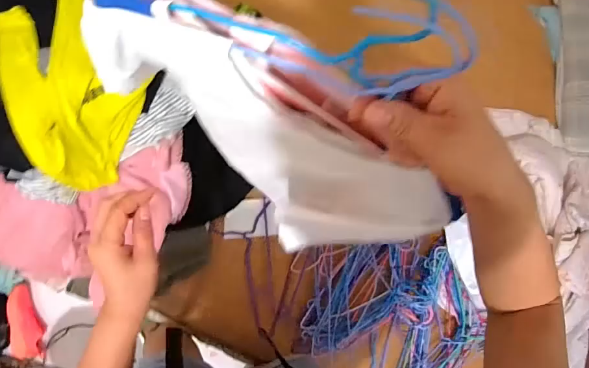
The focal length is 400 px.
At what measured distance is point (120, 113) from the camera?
2.319 ft

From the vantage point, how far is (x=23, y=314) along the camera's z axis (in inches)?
40.79

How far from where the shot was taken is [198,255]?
0.84m

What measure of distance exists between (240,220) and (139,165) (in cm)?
25.6

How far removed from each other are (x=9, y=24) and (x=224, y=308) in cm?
74.7

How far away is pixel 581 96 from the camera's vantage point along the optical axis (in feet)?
3.99

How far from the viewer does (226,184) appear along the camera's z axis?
852 millimetres

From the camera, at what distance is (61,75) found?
628 mm

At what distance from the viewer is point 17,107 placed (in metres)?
0.59

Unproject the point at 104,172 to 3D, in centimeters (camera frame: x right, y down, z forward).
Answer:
(-37.1, -1.6, 72.7)

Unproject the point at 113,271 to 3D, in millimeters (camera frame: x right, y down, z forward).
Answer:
(-172, 91, 358)

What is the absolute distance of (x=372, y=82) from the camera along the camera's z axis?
0.24 meters

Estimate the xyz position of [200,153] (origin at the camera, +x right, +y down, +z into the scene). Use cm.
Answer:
(-19.7, -6.4, 82.8)

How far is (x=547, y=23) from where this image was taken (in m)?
1.25
